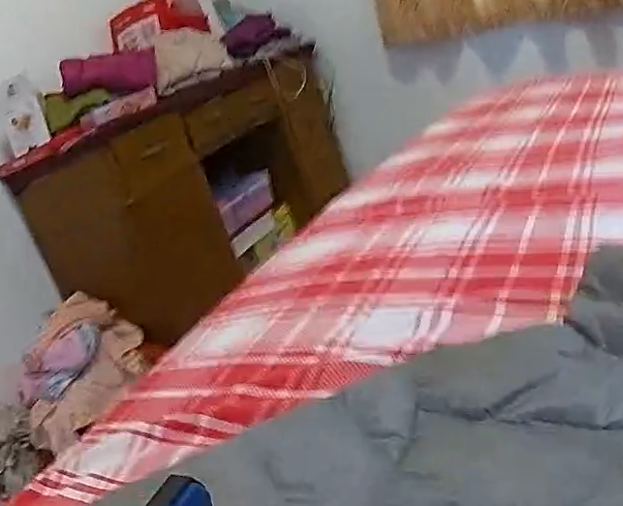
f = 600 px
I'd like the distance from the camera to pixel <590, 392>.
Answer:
Estimated at 25.3 centimeters.
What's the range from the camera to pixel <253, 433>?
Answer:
Its depth is about 30.5 centimeters.
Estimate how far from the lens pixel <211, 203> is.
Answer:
173.8 centimeters.
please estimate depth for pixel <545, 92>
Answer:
Estimated at 103.1 centimeters.
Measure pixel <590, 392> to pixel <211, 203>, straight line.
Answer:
Around 156.0 centimeters.
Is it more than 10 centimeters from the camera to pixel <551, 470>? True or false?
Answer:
true
